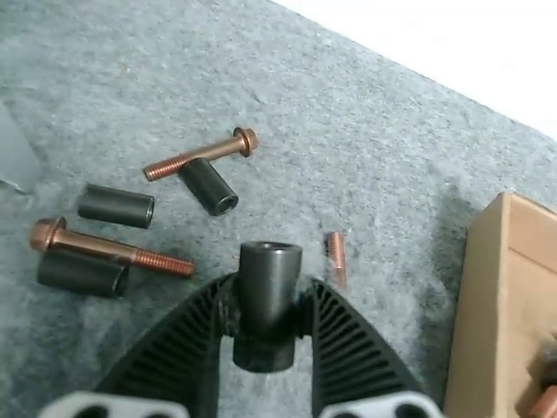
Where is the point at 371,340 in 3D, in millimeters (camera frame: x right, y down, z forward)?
(19, 31, 93)

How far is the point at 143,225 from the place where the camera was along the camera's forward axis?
0.660 ft

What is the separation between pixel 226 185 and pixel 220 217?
19 mm

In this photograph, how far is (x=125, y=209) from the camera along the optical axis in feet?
0.64

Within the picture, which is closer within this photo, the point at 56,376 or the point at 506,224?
the point at 56,376

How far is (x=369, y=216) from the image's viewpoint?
26.2cm

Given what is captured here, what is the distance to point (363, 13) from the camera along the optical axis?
15.51 inches

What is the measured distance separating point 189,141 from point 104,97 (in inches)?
2.48

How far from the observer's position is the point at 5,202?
0.633 ft

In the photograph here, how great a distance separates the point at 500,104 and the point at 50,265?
1.370 ft

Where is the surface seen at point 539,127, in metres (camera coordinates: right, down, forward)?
(0.259, -0.085, 0.407)

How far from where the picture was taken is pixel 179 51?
0.31 meters

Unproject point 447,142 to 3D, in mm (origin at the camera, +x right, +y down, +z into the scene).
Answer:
(139, -59, 345)

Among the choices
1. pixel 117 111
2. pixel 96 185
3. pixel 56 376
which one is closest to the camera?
pixel 56 376

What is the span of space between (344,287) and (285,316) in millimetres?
116

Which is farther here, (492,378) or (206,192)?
(206,192)

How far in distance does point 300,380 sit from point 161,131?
0.17 m

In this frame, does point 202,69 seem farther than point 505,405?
Yes

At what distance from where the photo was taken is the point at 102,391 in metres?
0.07

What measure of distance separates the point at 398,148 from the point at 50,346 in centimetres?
26.5

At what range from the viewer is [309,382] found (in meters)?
0.18

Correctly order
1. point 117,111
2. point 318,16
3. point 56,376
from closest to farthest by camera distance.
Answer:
point 56,376
point 117,111
point 318,16

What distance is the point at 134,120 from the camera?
252 mm
